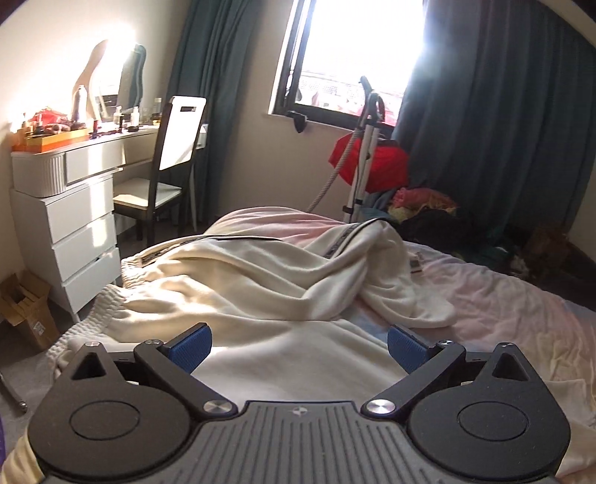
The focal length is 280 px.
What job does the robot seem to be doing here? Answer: Handling or folding a cream garment
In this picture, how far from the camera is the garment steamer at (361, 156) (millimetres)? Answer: Around 1121 millimeters.
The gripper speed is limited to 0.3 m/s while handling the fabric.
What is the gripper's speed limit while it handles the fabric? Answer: The gripper's speed limit is 0.3 m/s.
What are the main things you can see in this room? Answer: Bed, clothing, dressing table, chair, mirror, curtains, window
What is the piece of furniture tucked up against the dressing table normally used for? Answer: It is a chair, used for sitting on.
